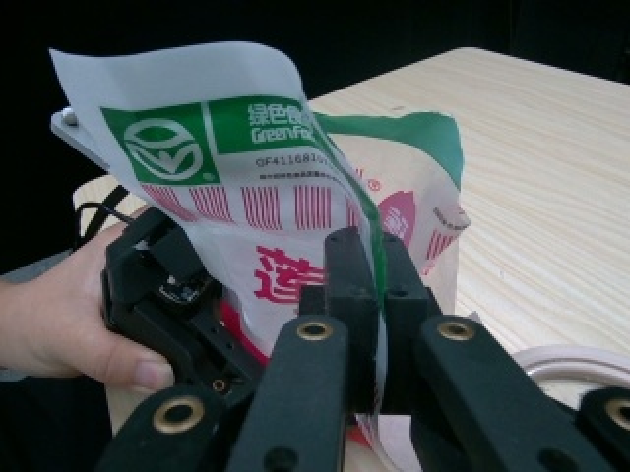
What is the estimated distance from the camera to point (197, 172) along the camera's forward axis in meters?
0.11

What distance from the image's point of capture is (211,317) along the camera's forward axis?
190 mm

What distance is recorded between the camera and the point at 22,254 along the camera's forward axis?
1.20 m

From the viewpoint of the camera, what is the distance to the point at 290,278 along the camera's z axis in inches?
5.53

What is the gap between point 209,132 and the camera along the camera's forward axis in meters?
0.11

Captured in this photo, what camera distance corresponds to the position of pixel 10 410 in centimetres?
32.0

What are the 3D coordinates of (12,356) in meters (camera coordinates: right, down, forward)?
(-0.156, 0.063, 0.222)

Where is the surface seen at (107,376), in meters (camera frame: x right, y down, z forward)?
(-0.090, 0.061, 0.186)

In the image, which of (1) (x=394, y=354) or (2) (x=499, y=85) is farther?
(2) (x=499, y=85)

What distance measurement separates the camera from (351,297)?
0.08m

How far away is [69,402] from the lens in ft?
1.15

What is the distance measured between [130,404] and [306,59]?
125.4 cm

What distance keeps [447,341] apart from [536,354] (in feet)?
0.32

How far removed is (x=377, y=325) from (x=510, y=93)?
517mm

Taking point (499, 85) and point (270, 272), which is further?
point (499, 85)

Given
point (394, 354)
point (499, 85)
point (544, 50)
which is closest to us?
point (394, 354)

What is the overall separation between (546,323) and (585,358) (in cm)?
12.5

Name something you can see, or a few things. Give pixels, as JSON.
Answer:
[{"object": "bag", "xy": [300, 227]}]
